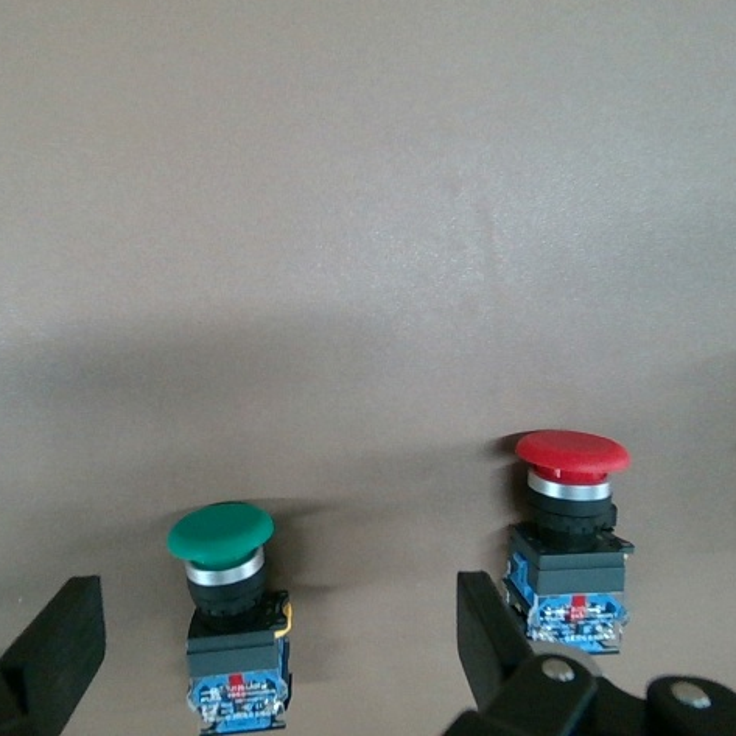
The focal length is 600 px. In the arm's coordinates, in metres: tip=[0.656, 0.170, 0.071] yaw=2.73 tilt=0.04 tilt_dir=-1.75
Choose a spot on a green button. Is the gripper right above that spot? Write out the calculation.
Green button: pixel (217, 537)
Going straight down, the gripper lands at: (292, 500)
Gap right in the image ~ -0.025 m
Gap up in the image ~ -0.005 m
Image right, in the arm's axes = (cos(yaw), sin(yaw)) = (cos(2.73), sin(2.73)) = (-0.916, 0.400)
Image up, in the arm's axes = (-sin(yaw), cos(yaw)) = (-0.400, -0.916)
Move = gap right * image right + gap up * image up = -0.025 * (-0.916, 0.400) + (-0.005) * (-0.400, -0.916) = (0.025, -0.005) m
Target = tip + move = (0.656, 0.170) + (0.025, -0.005) = (0.681, 0.165) m
Distance to move = sqrt(0.025**2 + (-0.005)**2) = 0.025 m
Lined up (within 0.02 m)? 0.025 >= 0.02, so no
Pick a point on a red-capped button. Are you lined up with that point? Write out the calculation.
Red-capped button: pixel (567, 456)
Going straight down, the gripper lands at: (292, 500)
Gap right in the image ~ 0.098 m
Gap up in the image ~ 0.023 m
Image right, in the arm's axes = (cos(yaw), sin(yaw)) = (cos(2.73), sin(2.73)) = (-0.916, 0.400)
Image up, in the arm's axes = (-sin(yaw), cos(yaw)) = (-0.400, -0.916)
Move = gap right * image right + gap up * image up = 0.098 * (-0.916, 0.400) + 0.023 * (-0.400, -0.916) = (-0.099, 0.018) m
Target = tip + move = (0.656, 0.170) + (-0.099, 0.018) = (0.557, 0.188) m
Distance to move = sqrt((-0.099)**2 + 0.018**2) = 0.101 m
Lined up (within 0.02 m)? 0.101 >= 0.02, so no
